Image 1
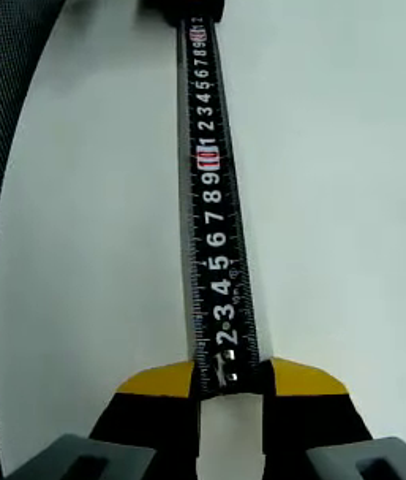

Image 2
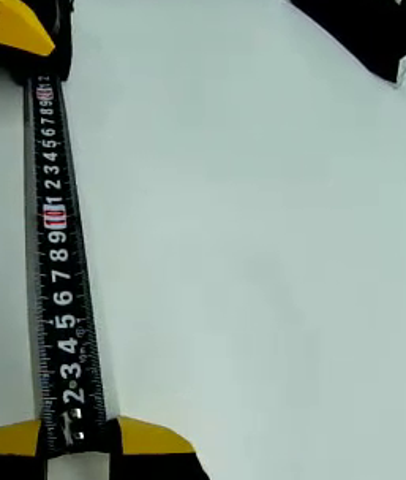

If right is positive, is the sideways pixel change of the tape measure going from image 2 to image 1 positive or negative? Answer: positive
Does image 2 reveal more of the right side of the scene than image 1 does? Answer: yes
